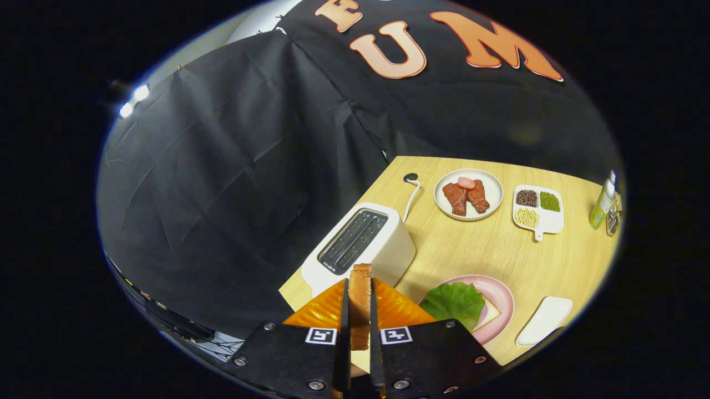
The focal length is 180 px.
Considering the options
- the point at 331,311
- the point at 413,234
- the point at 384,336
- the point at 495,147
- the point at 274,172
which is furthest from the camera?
the point at 274,172

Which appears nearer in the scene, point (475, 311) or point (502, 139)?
point (475, 311)

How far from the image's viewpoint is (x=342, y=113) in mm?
882

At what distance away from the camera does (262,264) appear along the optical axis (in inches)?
31.36

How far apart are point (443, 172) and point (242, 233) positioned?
90.0 centimetres

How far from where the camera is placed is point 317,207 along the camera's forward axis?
3.222ft

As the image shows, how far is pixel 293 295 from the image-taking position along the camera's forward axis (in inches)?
18.13

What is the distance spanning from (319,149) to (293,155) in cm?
15.9

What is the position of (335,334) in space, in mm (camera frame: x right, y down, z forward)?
(-11, 65, 61)

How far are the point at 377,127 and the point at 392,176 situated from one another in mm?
462

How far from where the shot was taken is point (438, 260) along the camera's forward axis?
1.242ft

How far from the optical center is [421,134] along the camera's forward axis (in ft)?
2.779

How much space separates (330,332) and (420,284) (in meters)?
0.353

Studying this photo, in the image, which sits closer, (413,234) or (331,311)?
(331,311)

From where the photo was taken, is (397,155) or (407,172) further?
(397,155)

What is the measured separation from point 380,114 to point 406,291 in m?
0.988

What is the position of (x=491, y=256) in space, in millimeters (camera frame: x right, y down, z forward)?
(292, 126, 313)

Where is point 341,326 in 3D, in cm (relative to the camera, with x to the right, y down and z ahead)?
(-1.0, 7.1, 7.4)

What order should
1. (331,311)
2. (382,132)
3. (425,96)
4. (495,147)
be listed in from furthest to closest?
1. (382,132)
2. (425,96)
3. (495,147)
4. (331,311)

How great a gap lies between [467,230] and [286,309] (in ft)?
3.699

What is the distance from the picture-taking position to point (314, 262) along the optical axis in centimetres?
31.3

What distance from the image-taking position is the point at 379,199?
2.083ft

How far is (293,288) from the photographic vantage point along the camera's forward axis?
0.483 m
